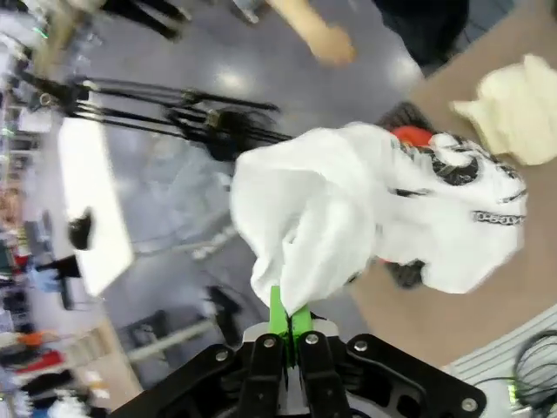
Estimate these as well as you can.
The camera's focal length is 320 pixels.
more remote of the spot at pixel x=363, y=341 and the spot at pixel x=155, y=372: The spot at pixel x=155, y=372.
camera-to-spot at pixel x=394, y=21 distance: 80 centimeters.
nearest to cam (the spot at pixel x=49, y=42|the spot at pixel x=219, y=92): The spot at pixel x=219, y=92.
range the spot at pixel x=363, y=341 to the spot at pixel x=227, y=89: 219 centimeters.
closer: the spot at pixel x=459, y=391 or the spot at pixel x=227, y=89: The spot at pixel x=459, y=391.
